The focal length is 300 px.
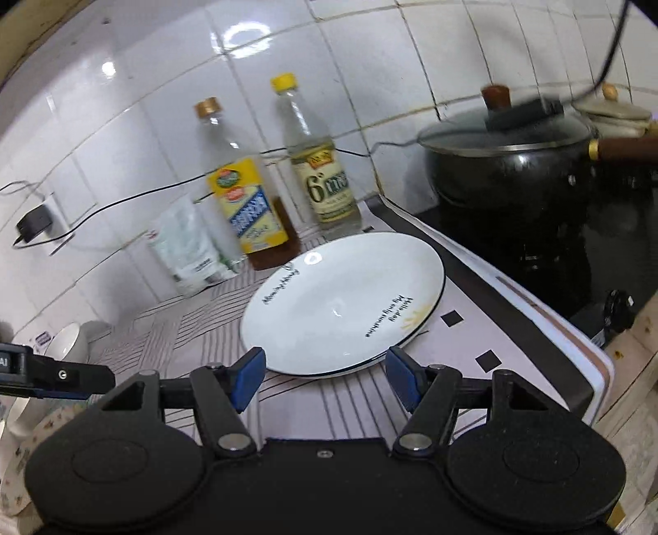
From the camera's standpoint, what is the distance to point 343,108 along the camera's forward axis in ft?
1.41

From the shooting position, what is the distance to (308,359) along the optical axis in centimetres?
26.4

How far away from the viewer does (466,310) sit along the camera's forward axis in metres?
0.24

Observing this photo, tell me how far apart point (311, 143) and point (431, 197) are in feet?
0.88

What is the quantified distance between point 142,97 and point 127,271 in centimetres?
30.4

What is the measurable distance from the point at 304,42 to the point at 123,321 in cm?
58.8

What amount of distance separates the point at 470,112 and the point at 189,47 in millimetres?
434

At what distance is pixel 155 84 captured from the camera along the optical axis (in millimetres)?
343

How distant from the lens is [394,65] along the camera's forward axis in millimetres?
406

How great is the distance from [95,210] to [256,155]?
305 millimetres

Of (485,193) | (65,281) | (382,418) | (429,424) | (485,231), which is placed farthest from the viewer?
(65,281)

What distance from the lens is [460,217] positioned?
1.171ft

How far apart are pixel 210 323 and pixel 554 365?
0.38 m

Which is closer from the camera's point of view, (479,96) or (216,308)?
(216,308)

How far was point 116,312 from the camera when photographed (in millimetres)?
502

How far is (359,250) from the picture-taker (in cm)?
34.8

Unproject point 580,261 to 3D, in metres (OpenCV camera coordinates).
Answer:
(0.310, -0.028, 0.275)

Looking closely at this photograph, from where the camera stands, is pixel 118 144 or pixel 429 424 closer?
pixel 429 424

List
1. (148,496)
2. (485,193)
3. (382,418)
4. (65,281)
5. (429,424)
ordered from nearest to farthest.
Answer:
(148,496)
(429,424)
(382,418)
(485,193)
(65,281)

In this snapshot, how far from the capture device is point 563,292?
0.824ft

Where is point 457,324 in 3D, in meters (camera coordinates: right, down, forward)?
(0.109, 0.033, 0.235)

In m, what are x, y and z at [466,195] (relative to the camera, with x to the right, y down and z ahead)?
(0.167, -0.104, 0.325)

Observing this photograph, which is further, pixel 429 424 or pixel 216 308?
pixel 216 308
